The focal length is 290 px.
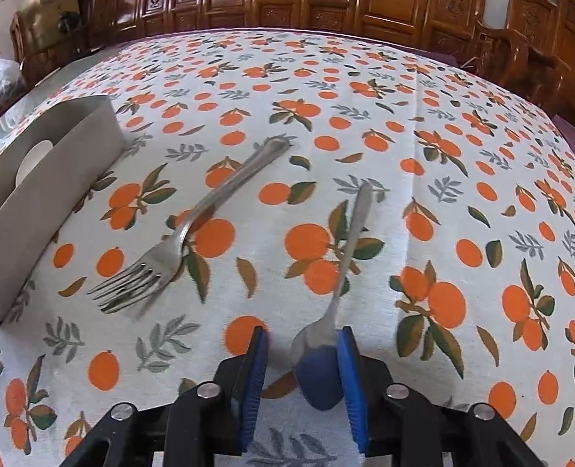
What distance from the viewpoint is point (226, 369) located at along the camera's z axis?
0.293 ft

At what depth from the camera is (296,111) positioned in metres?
0.260

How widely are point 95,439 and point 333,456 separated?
0.093 meters

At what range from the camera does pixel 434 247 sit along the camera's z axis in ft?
0.528

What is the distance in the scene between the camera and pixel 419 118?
0.864 feet

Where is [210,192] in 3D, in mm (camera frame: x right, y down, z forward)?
(-50, -27, 186)

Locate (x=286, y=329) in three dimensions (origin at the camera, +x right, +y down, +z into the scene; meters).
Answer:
(-0.001, 0.045, 0.131)

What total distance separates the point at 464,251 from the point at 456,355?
70 mm

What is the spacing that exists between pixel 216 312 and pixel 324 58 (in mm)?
395

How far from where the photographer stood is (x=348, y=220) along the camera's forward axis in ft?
0.569

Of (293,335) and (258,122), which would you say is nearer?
(293,335)

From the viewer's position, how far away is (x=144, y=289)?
0.474 feet

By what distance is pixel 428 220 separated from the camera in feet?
0.571

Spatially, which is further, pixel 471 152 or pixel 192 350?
pixel 471 152

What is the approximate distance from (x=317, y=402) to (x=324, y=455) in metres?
0.024

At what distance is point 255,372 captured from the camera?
92 millimetres

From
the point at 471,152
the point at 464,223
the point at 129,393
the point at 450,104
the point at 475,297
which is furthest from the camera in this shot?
the point at 450,104

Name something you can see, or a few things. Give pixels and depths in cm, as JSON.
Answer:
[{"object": "silver metal spoon", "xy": [342, 277], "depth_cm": 14.9}, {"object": "silver metal fork", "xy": [182, 240], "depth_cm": 16.3}]
